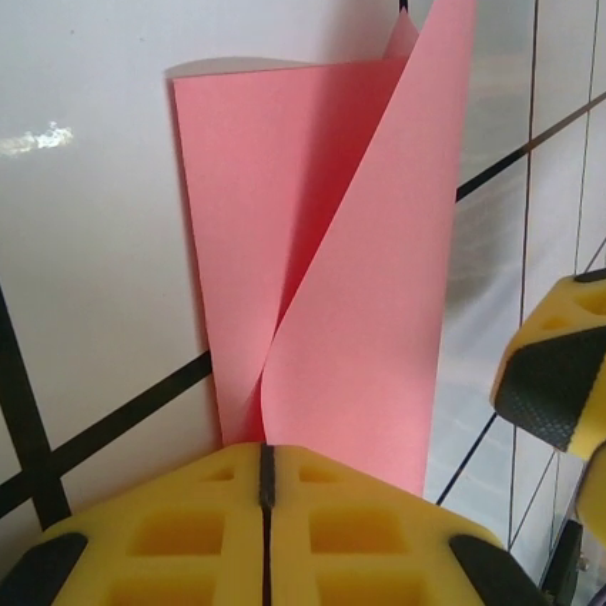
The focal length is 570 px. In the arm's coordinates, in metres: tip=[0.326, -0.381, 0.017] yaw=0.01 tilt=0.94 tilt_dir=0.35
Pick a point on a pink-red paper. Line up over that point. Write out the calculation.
Pink-red paper: pixel (321, 170)
Where the gripper would land: (239, 460)
Error right in the picture ≈ 0.020 m
Error up in the picture ≈ 0.050 m
Picture right, in the arm's axes = (cos(yaw), sin(yaw)) = (cos(0.01), sin(0.01)) = (1.000, 0.010)
Picture up, in the arm's axes = (-sin(yaw), cos(yaw)) = (-0.010, 1.000)
Move = error right × picture right + error up × picture up = 0.020 × (1.000, 0.010) + 0.050 × (-0.010, 1.000) = (0.019, 0.050) m
Goal = tip + move = (0.326, -0.381) + (0.019, 0.050) = (0.345, -0.331) m
Distance to move = √(0.019² + 0.050²) = 0.053 m
Lined up before moving (within 0.02 m)? 0.053 ≥ 0.02, so no
